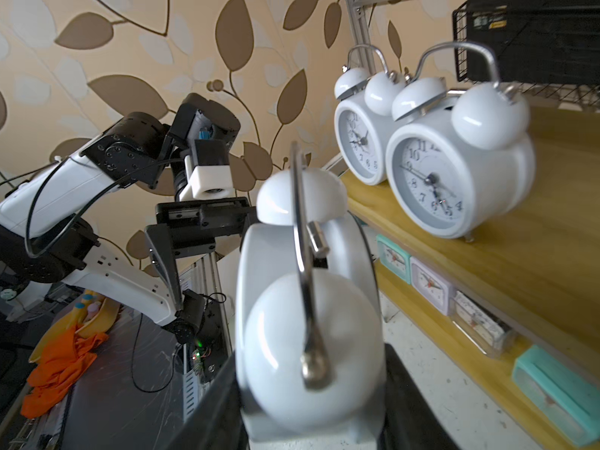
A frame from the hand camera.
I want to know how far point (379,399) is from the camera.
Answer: approx. 2.6 in
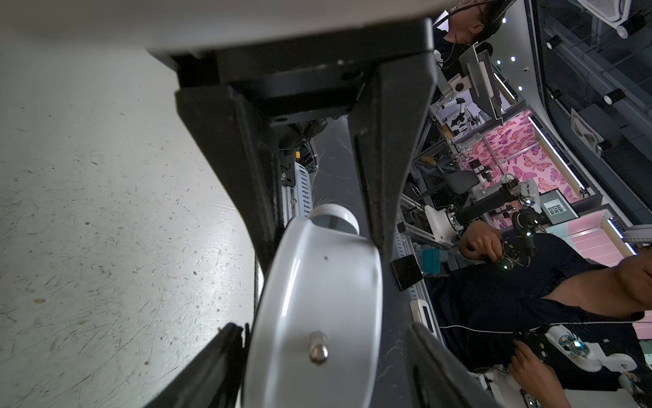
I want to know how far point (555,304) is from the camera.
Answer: approx. 25.8 in
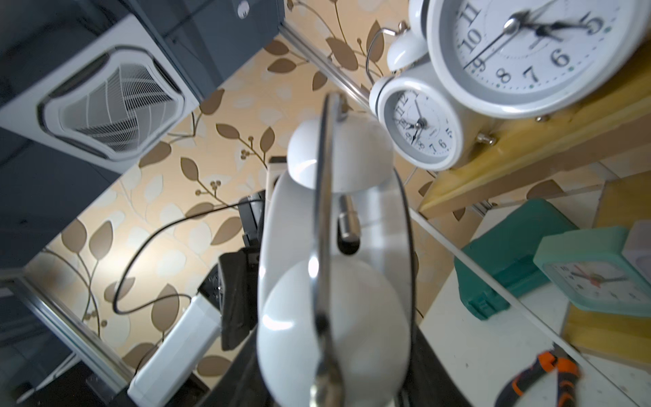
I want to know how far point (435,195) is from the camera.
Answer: approx. 7.9 in
